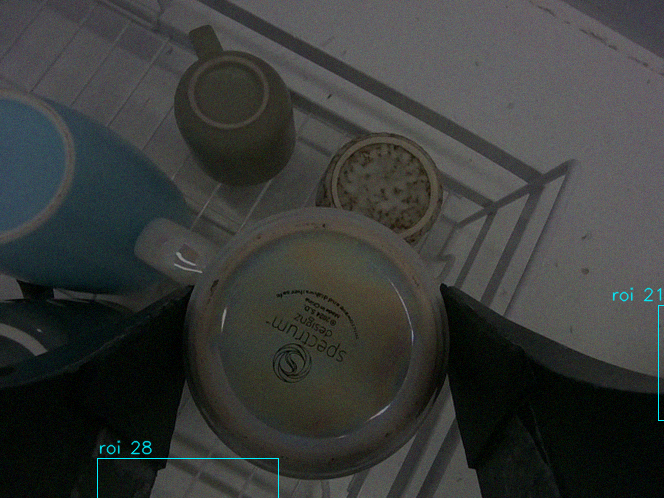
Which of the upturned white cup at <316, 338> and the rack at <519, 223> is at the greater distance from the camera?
rack
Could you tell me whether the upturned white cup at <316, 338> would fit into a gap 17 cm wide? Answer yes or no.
Yes
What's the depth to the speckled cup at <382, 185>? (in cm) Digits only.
21.8
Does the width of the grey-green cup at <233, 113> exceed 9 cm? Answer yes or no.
No
